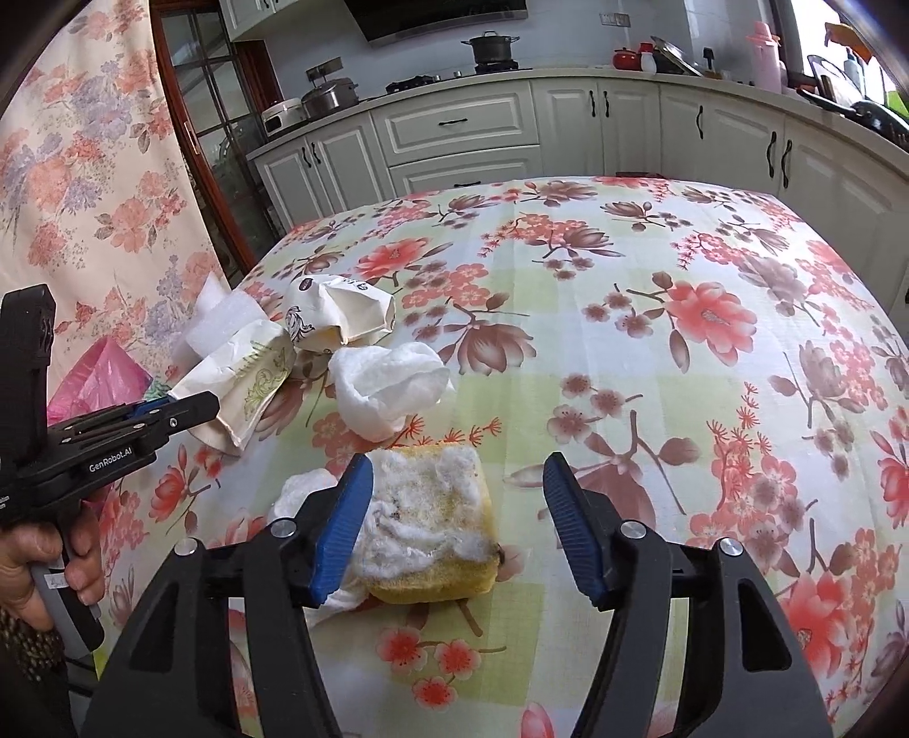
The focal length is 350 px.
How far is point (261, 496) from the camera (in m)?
0.180
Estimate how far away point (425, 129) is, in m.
1.321
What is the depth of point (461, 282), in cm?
27.5
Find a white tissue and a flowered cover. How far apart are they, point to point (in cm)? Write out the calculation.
White tissue: at (380, 385), depth ~ 16.4 cm
Flowered cover: at (676, 336), depth ~ 19.2 cm
Gap across the image ~ 17.9 cm
Depth gap = 19.2 - 16.4 = 2.8 cm
Straight-line distance = sqrt(gap across the image**2 + depth gap**2) = sqrt(17.9**2 + 2.8**2) = 18.1 cm
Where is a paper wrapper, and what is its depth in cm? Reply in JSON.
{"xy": [247, 367], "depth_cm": 21.1}
